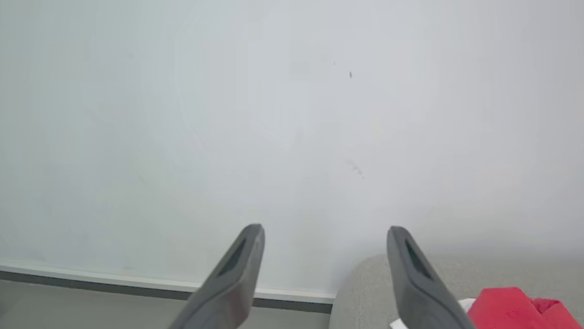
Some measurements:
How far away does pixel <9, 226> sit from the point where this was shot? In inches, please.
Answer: 32.2 in or so.
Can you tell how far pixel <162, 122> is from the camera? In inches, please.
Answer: The depth is 24.0 in.
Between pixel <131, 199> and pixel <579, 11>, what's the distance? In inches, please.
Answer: Somewhere around 33.4 in.
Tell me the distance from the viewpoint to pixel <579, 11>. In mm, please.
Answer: Its depth is about 405 mm.
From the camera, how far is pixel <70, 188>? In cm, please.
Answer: Roughly 72.4 cm.
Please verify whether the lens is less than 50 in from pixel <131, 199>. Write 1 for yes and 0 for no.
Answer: 1
